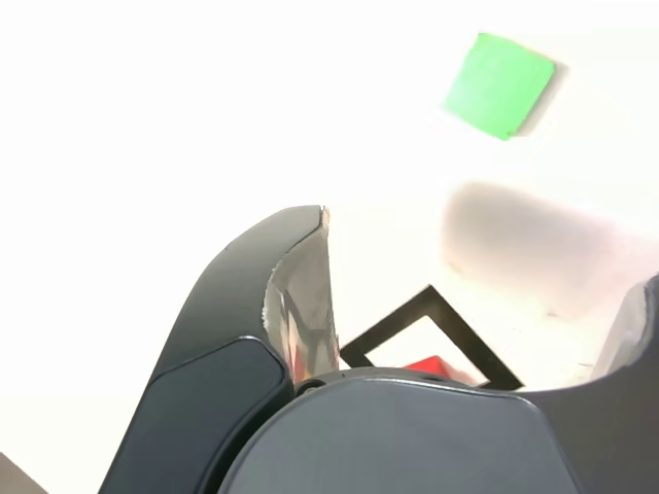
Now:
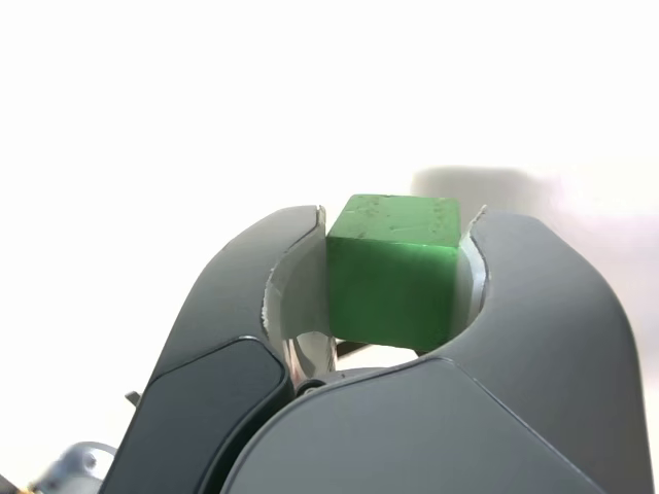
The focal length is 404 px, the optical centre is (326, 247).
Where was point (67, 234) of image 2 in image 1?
[114, 260]
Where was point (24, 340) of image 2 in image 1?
[85, 370]
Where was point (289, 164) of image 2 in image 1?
[296, 160]
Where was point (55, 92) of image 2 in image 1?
[96, 134]
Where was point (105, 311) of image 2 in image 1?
[152, 330]
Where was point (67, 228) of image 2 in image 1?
[113, 255]
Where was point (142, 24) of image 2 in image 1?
[160, 62]
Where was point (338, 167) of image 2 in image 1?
[339, 155]
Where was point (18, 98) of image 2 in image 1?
[68, 145]
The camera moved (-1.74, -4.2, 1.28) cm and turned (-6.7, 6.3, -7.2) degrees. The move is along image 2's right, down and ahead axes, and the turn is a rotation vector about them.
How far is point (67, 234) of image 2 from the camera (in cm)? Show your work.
In image 1: (114, 260)
Lens distortion: small
Corrected for the turn = (114, 260) rotated by (6.7, -6.3, 7.2) degrees = (55, 180)
Shift in y = 180 - 234 = -54 px
Pixels from centre = 180 - 247 = -67 px
Depth = (focal length · move down - pixels from centre · move ahead) / shift = (404 · (-4.2) - (-67) · 1.28) / (-54) = (-1696.8 - (-85.76)) / (-54) = -1611.04 / (-54) = 29.8 cm
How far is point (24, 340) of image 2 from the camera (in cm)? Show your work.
In image 1: (85, 370)
Lens distortion: small
Corrected for the turn = (85, 370) rotated by (6.7, -6.3, 7.2) degrees = (16, 292)
Shift in y = 292 - 340 = -48 px
Pixels from centre = 292 - 247 = 45 px
Depth = (focal length · move down - pixels from centre · move ahead) / shift = (404 · (-4.2) - 45 · 1.28) / (-48) = (-1696.8 - 57.6) / (-48) = -1754.4 / (-48) = 36.6 cm
